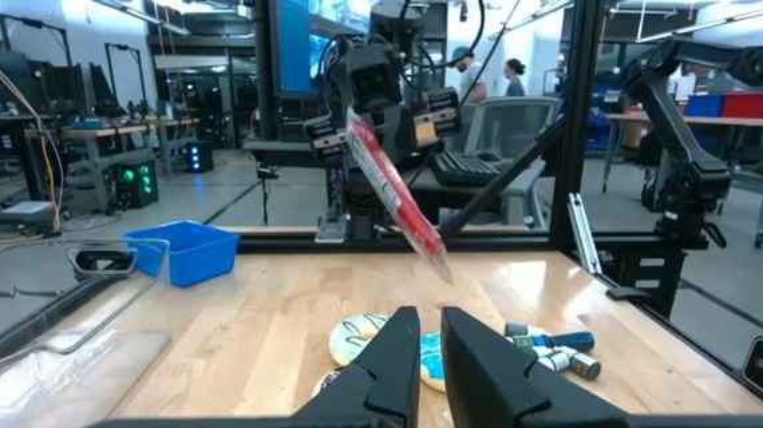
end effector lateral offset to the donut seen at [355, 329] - left 4.5 cm
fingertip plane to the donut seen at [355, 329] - 30.3 cm
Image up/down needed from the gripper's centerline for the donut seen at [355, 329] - down
